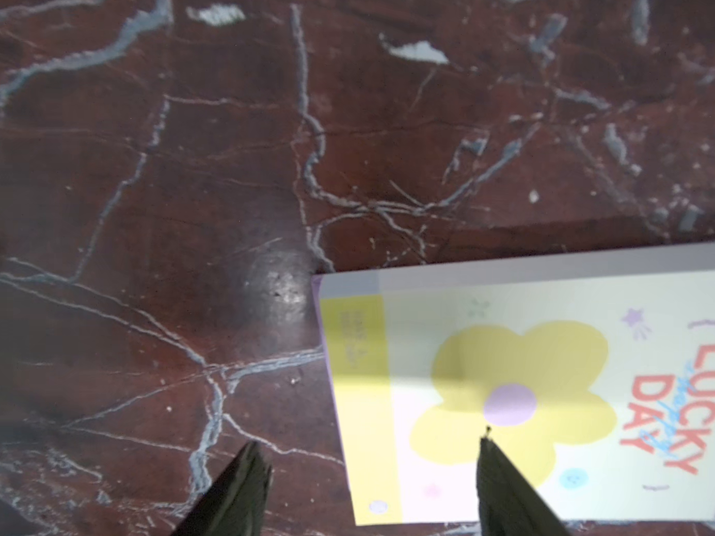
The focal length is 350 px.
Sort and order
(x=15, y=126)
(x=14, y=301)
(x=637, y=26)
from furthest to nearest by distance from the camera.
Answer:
(x=14, y=301) → (x=15, y=126) → (x=637, y=26)

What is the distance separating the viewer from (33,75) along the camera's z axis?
3.72 inches

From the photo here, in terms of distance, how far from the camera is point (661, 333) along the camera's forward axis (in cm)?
9.4

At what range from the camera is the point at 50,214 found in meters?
0.110

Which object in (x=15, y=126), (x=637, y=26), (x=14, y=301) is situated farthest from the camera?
(x=14, y=301)

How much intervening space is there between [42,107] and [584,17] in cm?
14.2

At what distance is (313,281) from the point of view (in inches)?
4.39

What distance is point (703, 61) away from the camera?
8.0cm

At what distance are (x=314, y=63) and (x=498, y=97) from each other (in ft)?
0.157

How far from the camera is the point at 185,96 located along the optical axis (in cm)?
9.3

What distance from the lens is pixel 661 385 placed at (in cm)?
10.1

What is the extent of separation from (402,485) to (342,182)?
103 millimetres

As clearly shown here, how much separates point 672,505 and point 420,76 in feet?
0.538

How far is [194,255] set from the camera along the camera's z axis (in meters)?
0.112

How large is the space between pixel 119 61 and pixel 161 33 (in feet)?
0.046

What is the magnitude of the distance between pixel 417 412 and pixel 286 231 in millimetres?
68

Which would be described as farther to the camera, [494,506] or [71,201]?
[71,201]

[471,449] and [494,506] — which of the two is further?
[471,449]

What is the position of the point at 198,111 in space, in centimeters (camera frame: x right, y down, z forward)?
(-4.3, -4.0, 9.5)

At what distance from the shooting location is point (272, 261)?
0.362 ft

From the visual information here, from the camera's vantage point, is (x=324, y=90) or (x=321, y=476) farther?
(x=321, y=476)

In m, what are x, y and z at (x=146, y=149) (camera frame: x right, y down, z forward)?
(-0.059, -0.031, 0.100)

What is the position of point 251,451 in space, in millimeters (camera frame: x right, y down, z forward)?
(-27, 44, 91)
